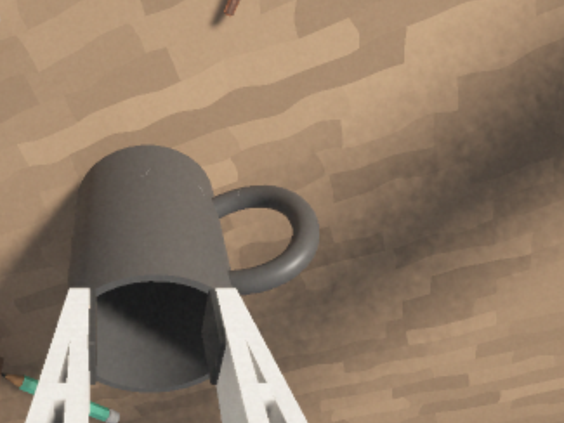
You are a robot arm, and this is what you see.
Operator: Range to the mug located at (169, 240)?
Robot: Roughly 18.9 cm from the viewpoint.
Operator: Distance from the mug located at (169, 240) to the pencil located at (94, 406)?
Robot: My estimate is 21.3 cm.
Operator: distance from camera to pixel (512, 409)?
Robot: Maybe 43.4 cm.
